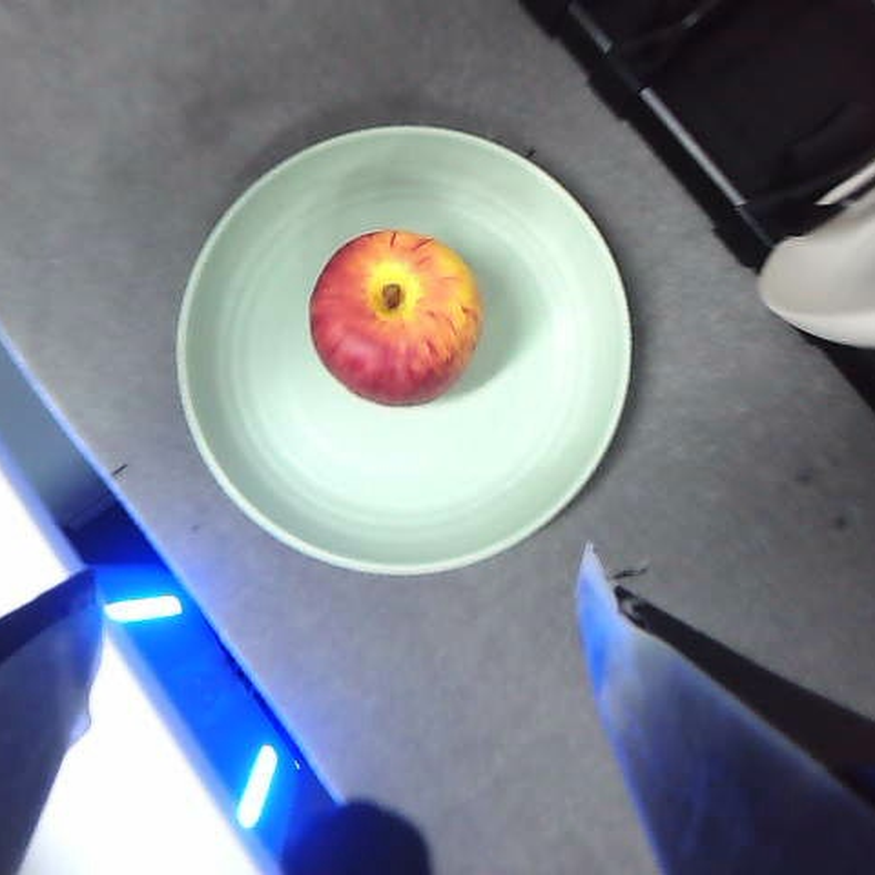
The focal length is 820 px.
**Planning a pinch grasp: is the apple at (394, 308) narrower than the 1 in finger gap? Return a boolean.**
false

**Which one's nearer, the plate at (370, 487) or the apple at (394, 308)?**
the apple

